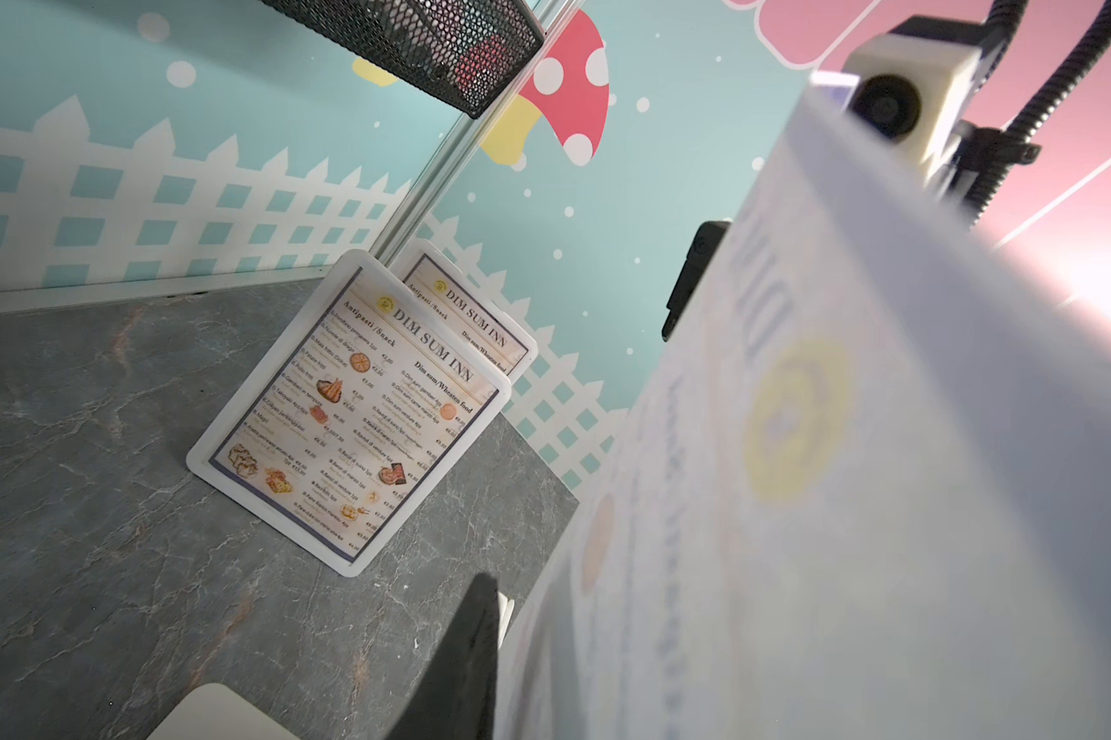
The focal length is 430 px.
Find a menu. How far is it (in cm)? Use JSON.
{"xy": [351, 422], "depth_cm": 35.9}
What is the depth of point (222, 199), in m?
0.462
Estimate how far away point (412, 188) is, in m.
0.727
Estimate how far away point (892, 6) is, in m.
0.533
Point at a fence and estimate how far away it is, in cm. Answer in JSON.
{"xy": [41, 207], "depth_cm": 34.0}
